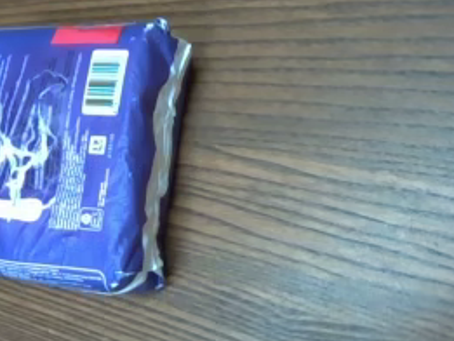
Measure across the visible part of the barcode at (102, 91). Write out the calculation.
Physical span ≈ 3.2 cm
Endpoints: (98, 116), (110, 51)
Apparent span = sqrt((110 - 98)^2 + (116 - 51)^2) = 66 px
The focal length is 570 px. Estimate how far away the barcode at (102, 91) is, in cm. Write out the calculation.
Depth = focal length * physical span / apparent span = 570 * 3.2 / 66 = 27.6 cm
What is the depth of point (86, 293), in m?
0.308
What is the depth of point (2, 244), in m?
0.264
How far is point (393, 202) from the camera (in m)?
0.268
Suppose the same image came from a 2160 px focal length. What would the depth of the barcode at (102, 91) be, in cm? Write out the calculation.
Depth = focal length * physical span / apparent span = 2160 * 3.2 / 66 = 104.7 cm
